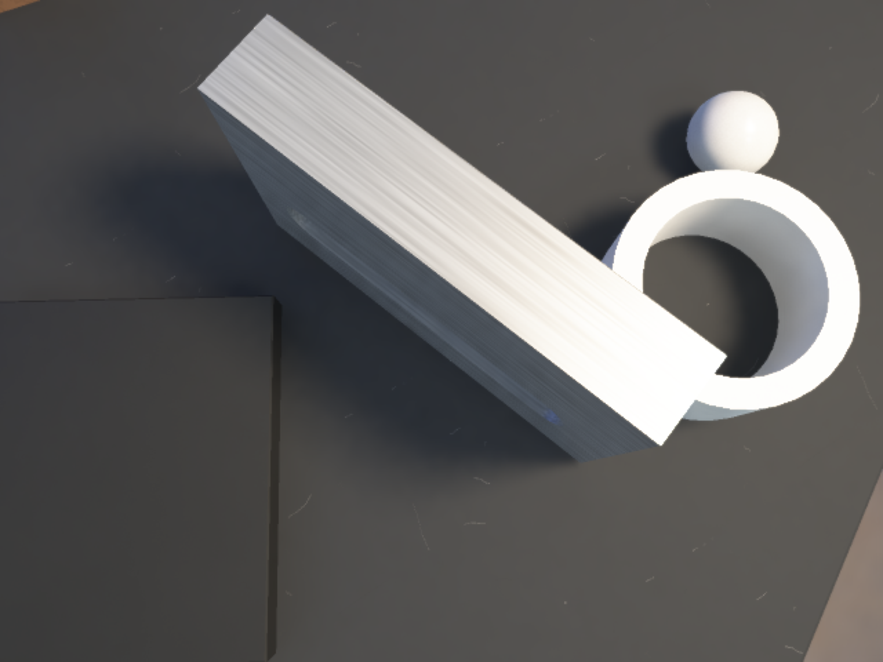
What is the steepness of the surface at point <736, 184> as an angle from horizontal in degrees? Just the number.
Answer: 0
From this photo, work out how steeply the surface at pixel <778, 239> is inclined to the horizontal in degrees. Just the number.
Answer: 90
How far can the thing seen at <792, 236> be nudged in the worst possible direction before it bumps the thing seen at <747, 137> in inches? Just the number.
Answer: 0.4
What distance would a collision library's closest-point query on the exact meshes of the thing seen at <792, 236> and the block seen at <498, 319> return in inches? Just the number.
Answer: 0.2
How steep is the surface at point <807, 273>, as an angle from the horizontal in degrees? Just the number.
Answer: 90
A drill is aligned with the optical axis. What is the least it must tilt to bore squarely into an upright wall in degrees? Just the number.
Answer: 78
